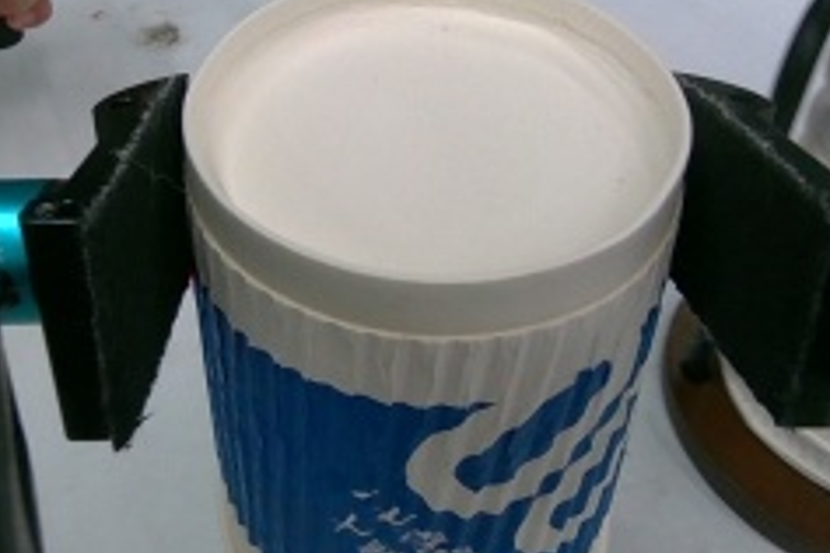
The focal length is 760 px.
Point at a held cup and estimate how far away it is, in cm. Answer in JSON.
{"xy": [432, 330], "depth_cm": 7.5}
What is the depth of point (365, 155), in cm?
8.8
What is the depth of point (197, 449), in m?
0.231
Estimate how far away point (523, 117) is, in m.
0.092
